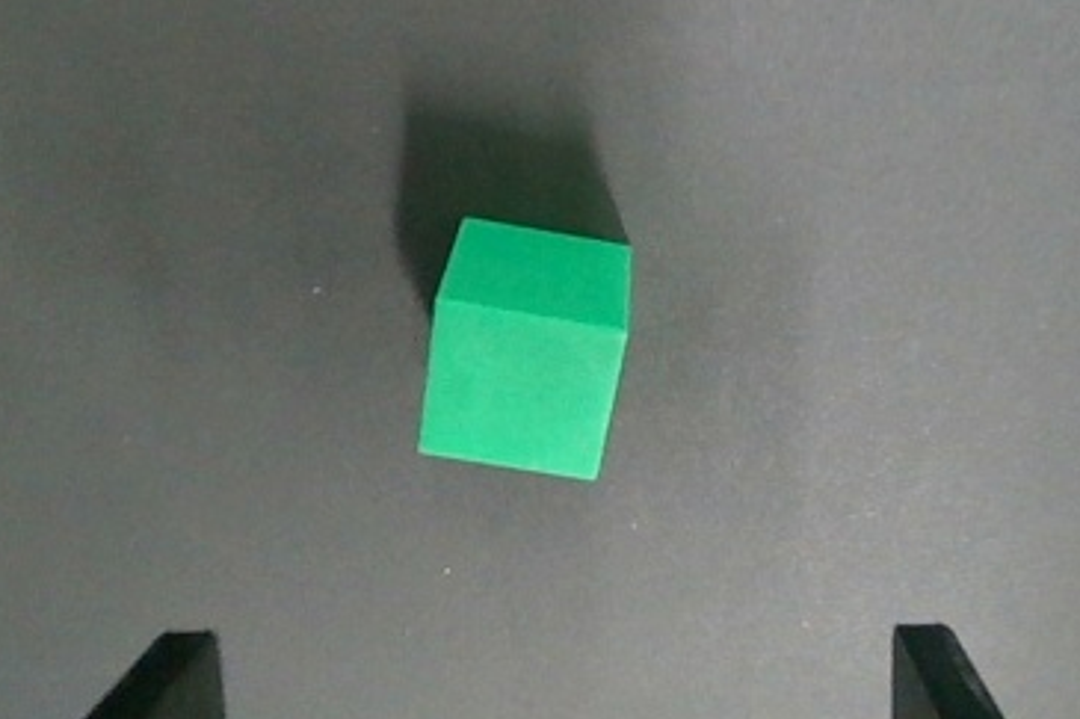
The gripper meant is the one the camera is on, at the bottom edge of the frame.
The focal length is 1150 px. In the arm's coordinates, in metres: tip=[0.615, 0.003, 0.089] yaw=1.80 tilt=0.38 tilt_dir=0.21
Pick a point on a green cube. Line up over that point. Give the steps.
Green cube: at (537, 303)
Where the gripper would land: (579, 461)
Error right in the picture ~ -0.006 m
Error up in the picture ~ 0.030 m
Picture right, in the arm's axes = (cos(yaw), sin(yaw)) = (cos(1.80), sin(1.80)) = (-0.227, 0.974)
Picture up, in the arm's axes = (-sin(yaw), cos(yaw)) = (-0.974, -0.227)
Move = error right * picture right + error up * picture up = -0.006 * (-0.227, 0.974) + 0.030 * (-0.974, -0.227) = (-0.028, -0.013) m
Goal = tip + move = (0.615, 0.003) + (-0.028, -0.013) = (0.587, -0.010) m
Distance to move = sqrt((-0.028)**2 + (-0.013)**2) = 0.031 m
Lined up before moving (within 0.02 m)? 0.031 >= 0.02, so no
